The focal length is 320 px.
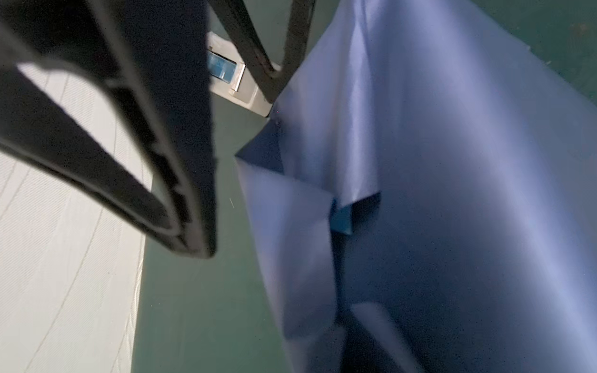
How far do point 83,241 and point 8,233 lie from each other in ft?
0.273

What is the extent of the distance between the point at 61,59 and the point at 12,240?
0.519 m

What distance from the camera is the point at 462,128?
2.65 inches

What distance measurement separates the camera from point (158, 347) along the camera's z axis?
0.469 meters

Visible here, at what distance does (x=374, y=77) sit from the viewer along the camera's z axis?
0.083m

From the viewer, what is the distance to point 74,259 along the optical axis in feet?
1.602

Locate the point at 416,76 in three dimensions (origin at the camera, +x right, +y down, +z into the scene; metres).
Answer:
(0.028, -0.024, 0.075)

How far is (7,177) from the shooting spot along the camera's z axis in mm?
442

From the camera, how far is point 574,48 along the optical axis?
0.160 m

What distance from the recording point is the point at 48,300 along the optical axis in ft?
1.532

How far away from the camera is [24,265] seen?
450 millimetres

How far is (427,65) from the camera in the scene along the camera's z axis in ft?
0.238

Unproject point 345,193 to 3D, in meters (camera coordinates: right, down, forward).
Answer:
(0.013, 0.002, 0.085)

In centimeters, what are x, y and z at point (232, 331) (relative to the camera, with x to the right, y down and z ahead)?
(-7.0, 14.6, 34.8)
